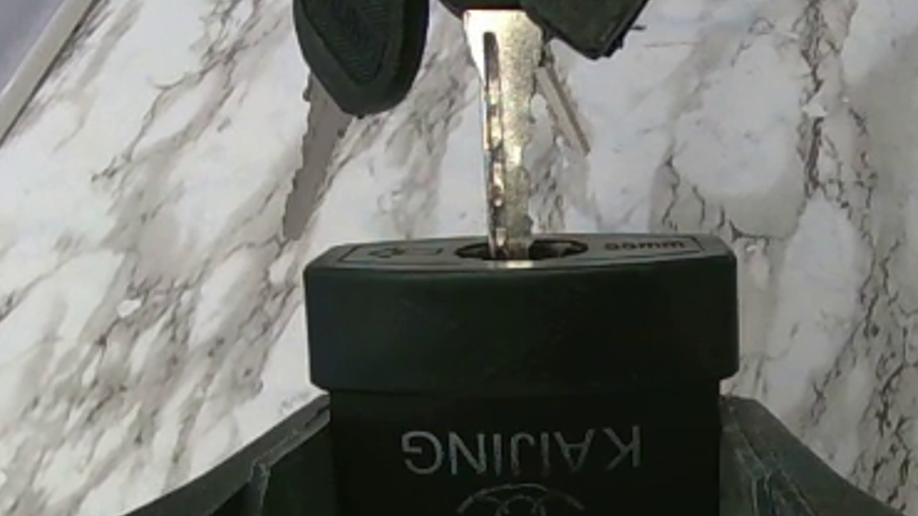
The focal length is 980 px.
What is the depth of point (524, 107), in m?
0.132
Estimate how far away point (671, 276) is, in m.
0.123
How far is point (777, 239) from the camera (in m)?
0.310
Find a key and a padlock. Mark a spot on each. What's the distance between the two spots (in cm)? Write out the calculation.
Key: pixel (358, 13), depth ≈ 13.8 cm
Padlock: pixel (524, 430), depth ≈ 12.3 cm
Difference across the image ≈ 6.2 cm
Depth difference = 13.8 − 12.3 = 1.5 cm
Straight-line distance = √(difference across the image² + depth difference²) = √(6.2² + 1.5²) = 6.4 cm
